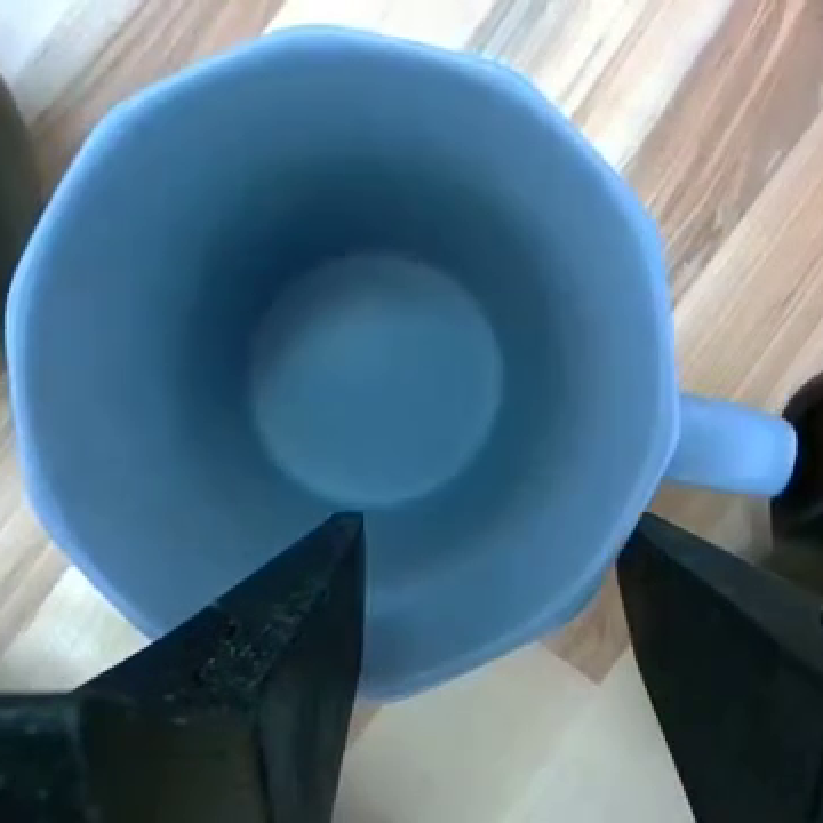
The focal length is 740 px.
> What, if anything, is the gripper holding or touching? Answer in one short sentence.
One jaw reaches over the open blue mug and the other is by its outer side, so the gripper is around its rim, but it's not clear that it is touching it.
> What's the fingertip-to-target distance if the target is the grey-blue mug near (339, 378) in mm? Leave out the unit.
57
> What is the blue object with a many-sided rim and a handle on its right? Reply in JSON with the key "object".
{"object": "mug"}
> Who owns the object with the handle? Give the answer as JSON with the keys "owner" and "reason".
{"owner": null, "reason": "The photo doesn't show who owns it."}
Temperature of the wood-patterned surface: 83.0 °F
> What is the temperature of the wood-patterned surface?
83.0 °F
